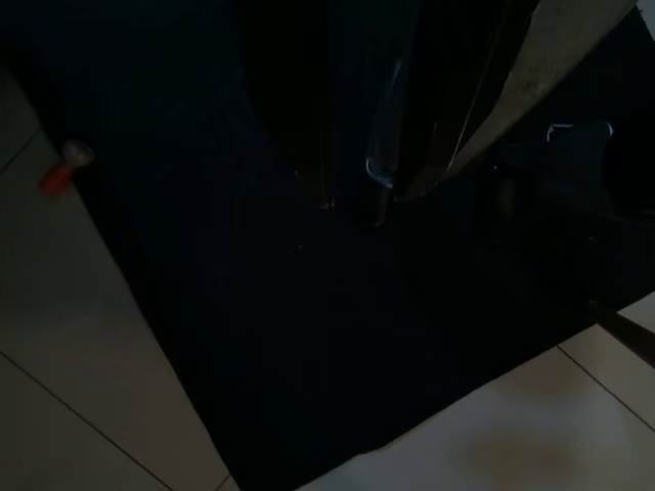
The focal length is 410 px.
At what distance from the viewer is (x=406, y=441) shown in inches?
25.15

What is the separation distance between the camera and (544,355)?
64.0cm

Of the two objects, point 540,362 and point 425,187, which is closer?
point 425,187

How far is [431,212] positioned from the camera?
2.075ft

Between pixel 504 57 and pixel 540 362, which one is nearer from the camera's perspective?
pixel 504 57

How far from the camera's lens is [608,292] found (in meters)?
0.639

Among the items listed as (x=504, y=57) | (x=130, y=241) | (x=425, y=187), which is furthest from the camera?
(x=130, y=241)

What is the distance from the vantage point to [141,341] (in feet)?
2.055

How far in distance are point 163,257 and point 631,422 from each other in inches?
30.90

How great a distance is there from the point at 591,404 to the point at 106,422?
0.764 meters

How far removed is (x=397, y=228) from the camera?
63.3 centimetres

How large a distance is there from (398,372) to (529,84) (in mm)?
572

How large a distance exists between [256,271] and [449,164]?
56.5 cm

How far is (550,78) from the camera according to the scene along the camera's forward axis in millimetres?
125

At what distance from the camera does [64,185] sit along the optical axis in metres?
0.618

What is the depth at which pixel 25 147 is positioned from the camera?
0.612m

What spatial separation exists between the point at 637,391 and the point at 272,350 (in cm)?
58.2

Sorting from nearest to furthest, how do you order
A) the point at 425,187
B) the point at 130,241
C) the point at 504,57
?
the point at 504,57 < the point at 425,187 < the point at 130,241

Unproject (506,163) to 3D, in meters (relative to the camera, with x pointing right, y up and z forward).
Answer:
(0.270, 0.136, 0.617)

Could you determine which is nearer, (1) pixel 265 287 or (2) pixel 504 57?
(2) pixel 504 57

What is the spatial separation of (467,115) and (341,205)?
55.8 centimetres

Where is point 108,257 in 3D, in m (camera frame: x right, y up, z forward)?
(-0.337, -0.007, 0.621)

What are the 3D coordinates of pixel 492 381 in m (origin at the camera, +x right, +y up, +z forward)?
(0.259, -0.203, 0.638)
